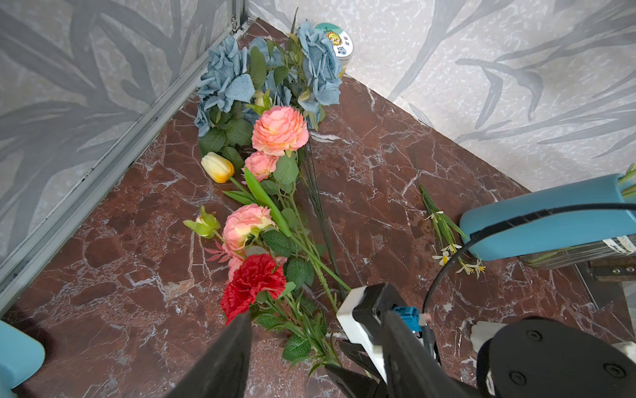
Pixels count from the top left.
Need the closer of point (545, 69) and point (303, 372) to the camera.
point (303, 372)

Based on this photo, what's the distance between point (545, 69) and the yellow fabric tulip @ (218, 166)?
about 59.6 cm

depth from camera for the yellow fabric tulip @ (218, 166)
about 31.0 cm

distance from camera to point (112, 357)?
about 24.0 cm

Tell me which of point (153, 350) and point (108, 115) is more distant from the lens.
point (108, 115)

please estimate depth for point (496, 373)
about 11.8 cm

